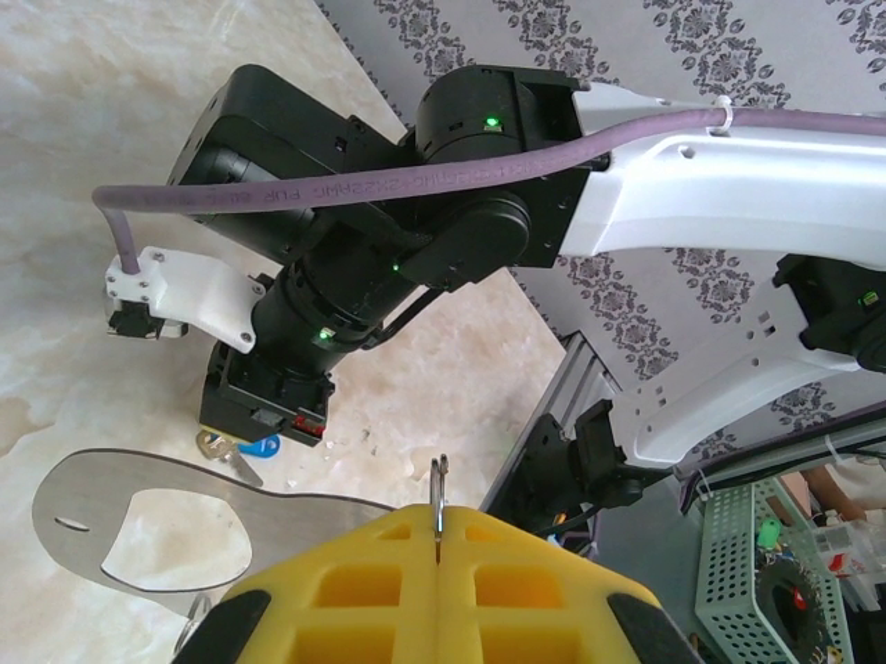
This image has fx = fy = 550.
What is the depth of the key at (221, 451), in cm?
38.5
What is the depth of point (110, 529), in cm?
30.7
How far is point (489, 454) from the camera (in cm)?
56.6
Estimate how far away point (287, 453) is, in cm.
40.6
